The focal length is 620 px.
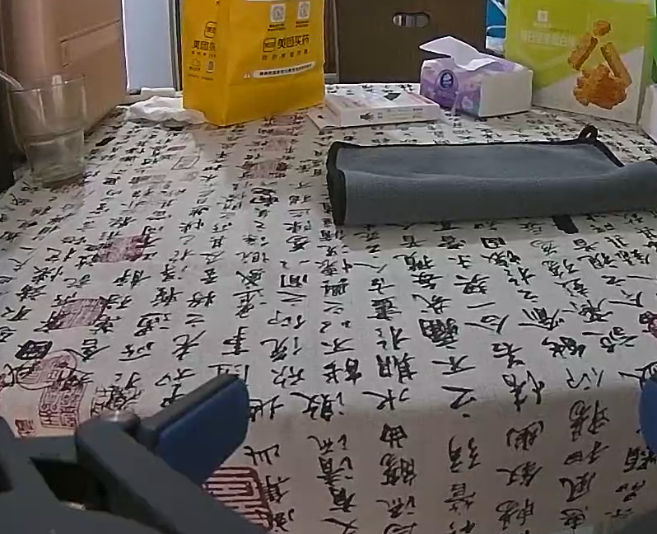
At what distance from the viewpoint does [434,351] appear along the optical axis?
0.328 meters

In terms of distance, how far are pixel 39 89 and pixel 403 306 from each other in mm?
434

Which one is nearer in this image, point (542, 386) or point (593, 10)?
point (542, 386)

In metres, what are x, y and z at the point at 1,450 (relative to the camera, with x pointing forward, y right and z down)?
(0.083, -0.052, 0.028)

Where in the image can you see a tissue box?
(477,81)

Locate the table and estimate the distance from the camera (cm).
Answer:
(450,339), 33.7 cm

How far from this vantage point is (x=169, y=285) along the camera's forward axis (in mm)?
408

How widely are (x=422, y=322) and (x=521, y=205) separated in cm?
17.3

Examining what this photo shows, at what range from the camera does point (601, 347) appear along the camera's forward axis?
0.317 meters

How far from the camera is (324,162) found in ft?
2.042

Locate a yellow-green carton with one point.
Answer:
[584,46]

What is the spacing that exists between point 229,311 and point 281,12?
48.8 cm

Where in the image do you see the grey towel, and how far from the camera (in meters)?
(497, 182), 0.469 meters

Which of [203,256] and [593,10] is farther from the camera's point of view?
[593,10]

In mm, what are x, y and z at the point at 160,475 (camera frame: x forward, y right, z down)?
(82, -25, 29)

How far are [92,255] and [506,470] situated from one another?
1.083 feet

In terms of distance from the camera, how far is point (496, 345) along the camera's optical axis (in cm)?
32.8

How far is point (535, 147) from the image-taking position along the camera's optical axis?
2.006ft

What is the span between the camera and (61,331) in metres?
0.359

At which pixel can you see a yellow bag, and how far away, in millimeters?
(257,5), 704 millimeters

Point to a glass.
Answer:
(48,128)

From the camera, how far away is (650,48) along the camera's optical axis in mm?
703

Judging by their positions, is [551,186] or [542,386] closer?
[542,386]
